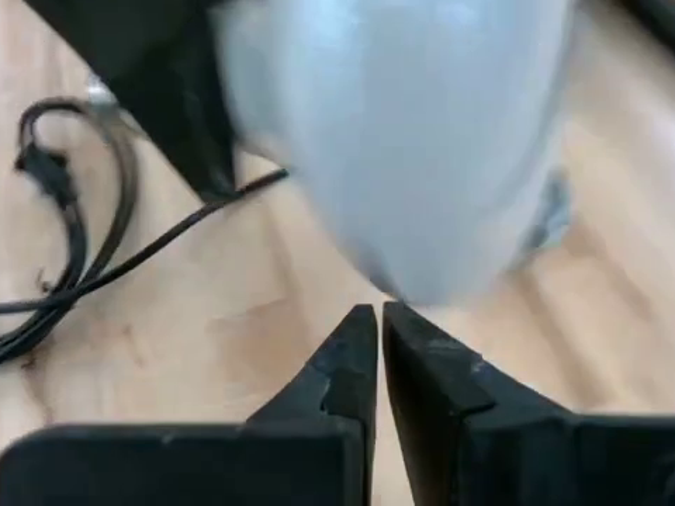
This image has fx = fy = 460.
Operator: How far apart are point (52, 141) and point (665, 394) in real space, point to point? Give it in centimeters.
Robot: Somewhere around 36.2 centimeters.
Operator: For my depth test, please say which of point (52, 141) and point (665, 394) is the farther object.
Robot: Looks like point (52, 141).
Operator: What's the depth of point (4, 138) in this frame? Give it in centimeters.
Robot: About 27.9 centimeters from the camera.
Operator: Does point (0, 99) or point (623, 286) sit farther from the camera?
Robot: My answer is point (0, 99).
Operator: From the camera's point of view, is point (246, 196) more than 20 centimeters away?
Robot: Yes.
Operator: Give me the range from the camera to point (281, 302). Give it in centimeters.
Robot: Looks like 23.5 centimeters.
Operator: How far is point (246, 196) located from point (623, 286)? Give it in centimeters.
Robot: Roughly 21.2 centimeters.
